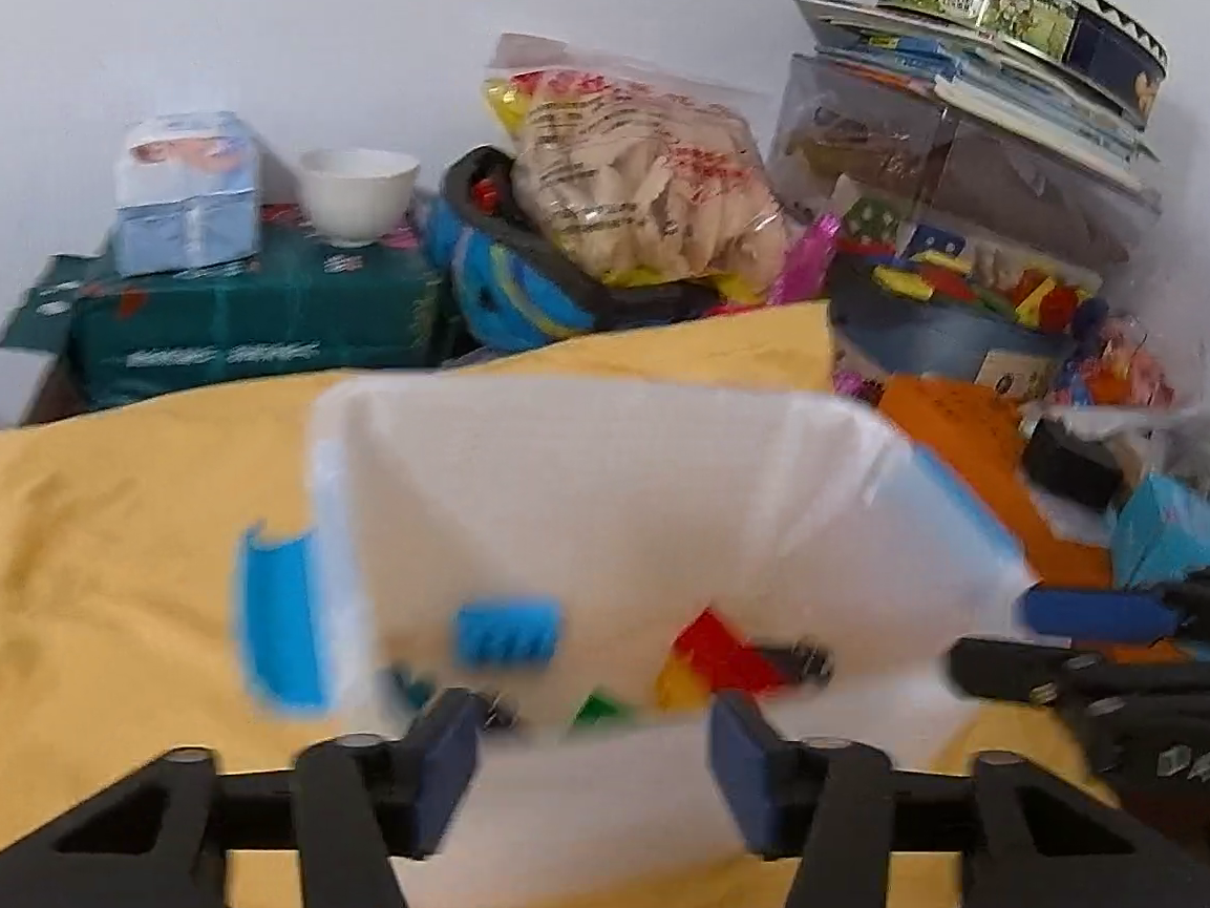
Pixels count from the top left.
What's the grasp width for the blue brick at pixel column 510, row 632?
Roughly 3.3 centimetres.
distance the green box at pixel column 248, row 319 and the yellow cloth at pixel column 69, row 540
My estimate is 21.0 centimetres.
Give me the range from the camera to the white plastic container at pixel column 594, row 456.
Its depth is about 34.6 centimetres.
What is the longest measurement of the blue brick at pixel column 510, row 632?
5.2 centimetres, roughly.
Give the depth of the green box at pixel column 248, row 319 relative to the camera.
I'd estimate 48.2 centimetres.
